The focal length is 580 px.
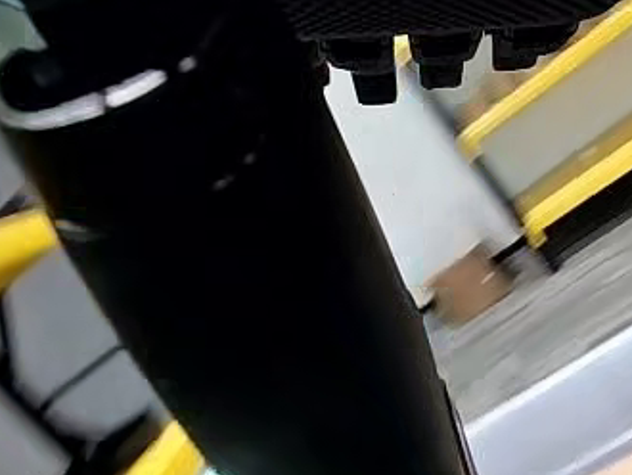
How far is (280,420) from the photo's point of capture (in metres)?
0.06

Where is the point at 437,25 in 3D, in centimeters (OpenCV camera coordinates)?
(1.5, -2.6, 6.8)

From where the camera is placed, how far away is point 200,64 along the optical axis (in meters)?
0.05

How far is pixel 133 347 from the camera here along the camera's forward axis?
63 mm

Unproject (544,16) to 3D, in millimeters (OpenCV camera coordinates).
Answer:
(27, -26, 65)

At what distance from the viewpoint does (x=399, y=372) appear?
0.06 m

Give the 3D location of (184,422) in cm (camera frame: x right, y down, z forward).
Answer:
(-1.5, 2.1, 6.8)

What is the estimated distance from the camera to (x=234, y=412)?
0.210ft

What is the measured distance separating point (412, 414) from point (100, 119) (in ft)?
0.14

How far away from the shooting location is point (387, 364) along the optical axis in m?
0.06

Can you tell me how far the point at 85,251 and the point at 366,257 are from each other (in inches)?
1.06

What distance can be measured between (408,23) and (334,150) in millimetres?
22

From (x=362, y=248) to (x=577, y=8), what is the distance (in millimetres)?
37

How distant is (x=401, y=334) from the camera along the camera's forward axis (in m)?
0.06

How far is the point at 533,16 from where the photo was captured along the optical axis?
65mm

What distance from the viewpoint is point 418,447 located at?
0.07 meters
